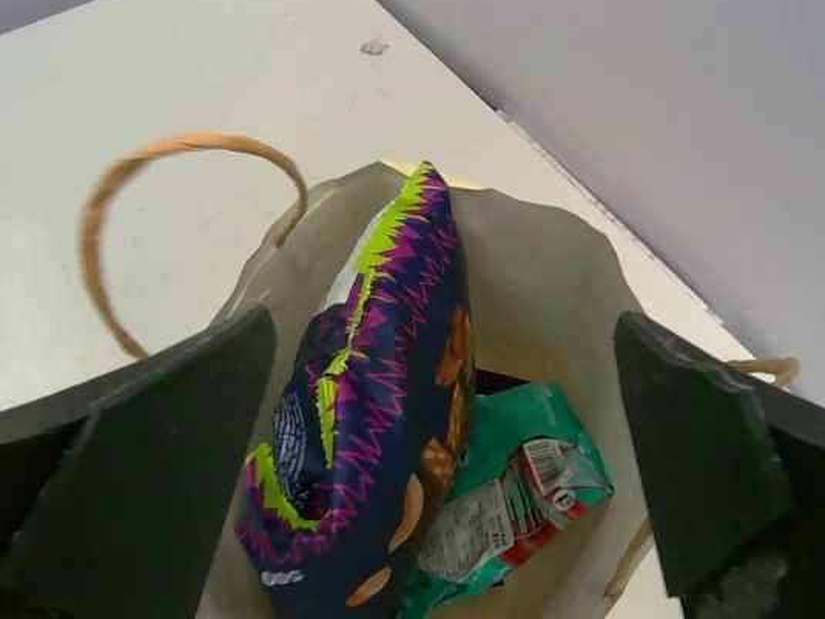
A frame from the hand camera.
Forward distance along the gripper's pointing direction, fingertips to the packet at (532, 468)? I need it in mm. 34mm
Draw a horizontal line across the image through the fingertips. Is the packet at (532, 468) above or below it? Below
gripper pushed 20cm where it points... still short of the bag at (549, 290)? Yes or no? No
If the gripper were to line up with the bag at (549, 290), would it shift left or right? Right
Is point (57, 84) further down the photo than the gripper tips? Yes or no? No
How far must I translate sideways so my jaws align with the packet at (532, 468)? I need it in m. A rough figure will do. Right: 0.04m
